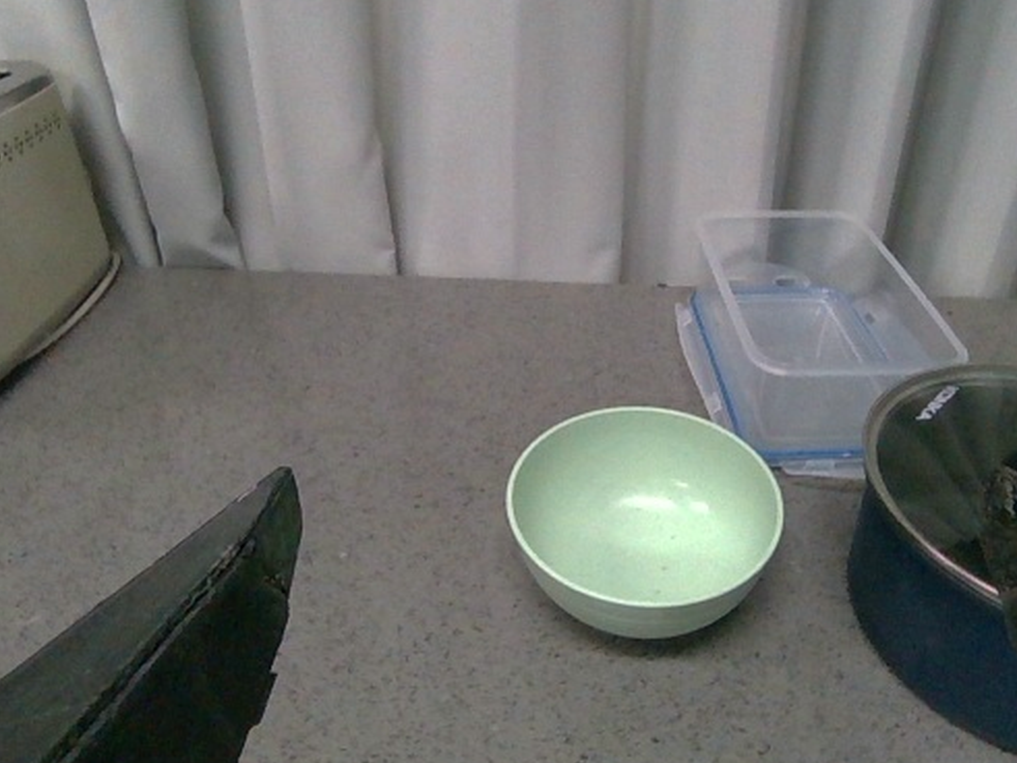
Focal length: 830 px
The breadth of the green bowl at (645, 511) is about 0.129 metres.
